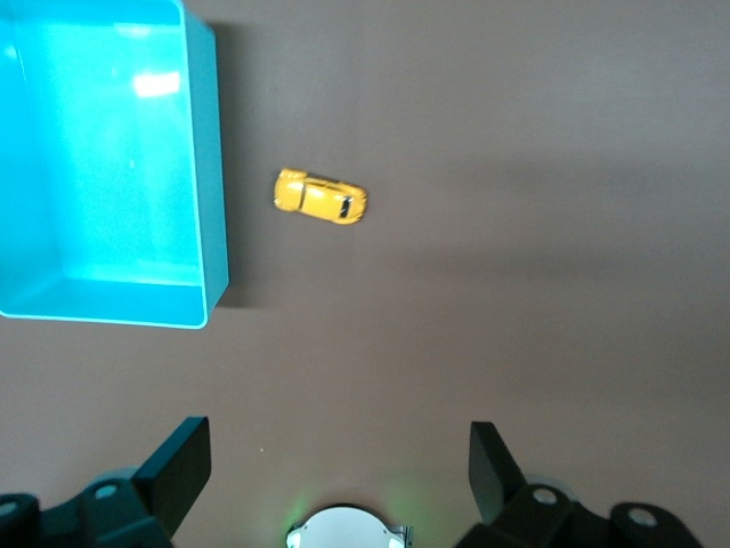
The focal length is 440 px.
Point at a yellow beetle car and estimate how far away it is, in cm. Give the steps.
Location: (322, 199)
Endpoints: (275, 186), (365, 209)
Span in pixels = sqrt((365 - 275)^2 + (209 - 186)^2) = 93 px
Physical span: about 10.7 cm
Distance from the camera = focal length * physical span / span in pixels = 440 * 10.7 / 93 = 50.6 cm
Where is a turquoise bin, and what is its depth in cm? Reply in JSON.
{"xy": [212, 172], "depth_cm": 49.3}
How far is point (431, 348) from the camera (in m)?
0.593
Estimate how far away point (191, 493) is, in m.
0.136
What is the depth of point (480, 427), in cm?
14.3
